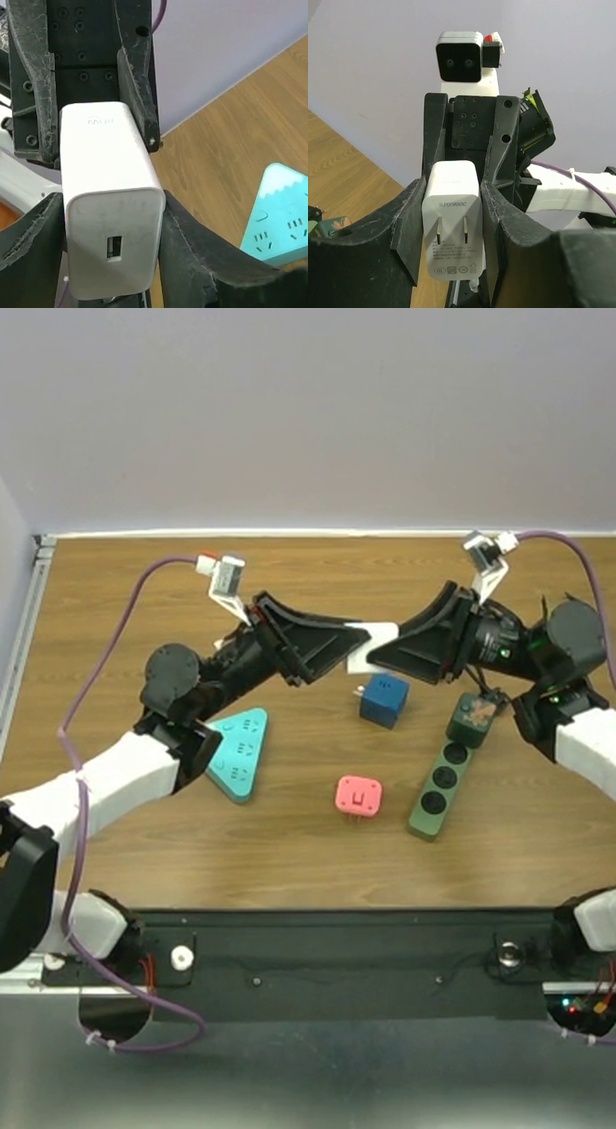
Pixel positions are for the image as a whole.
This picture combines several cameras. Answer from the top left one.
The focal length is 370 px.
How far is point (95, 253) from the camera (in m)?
0.119
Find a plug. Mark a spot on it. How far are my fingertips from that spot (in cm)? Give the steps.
Where the fingertips would meet: at (110, 198), depth ~ 14.9 cm
Plug: at (111, 232), depth ~ 11.6 cm
Forward = object depth - fingertip depth = 11.6 - 14.9 = -3.3 cm
Right of the fingertips ~ 0.1 cm
Down from the fingertips ~ 0.6 cm
Distance = sqrt(forward**2 + right**2 + down**2) = sqrt((-3.3)**2 + 0.1**2 + 0.6**2) = 3.4 cm
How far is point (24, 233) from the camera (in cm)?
9.9
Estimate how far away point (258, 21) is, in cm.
72.7
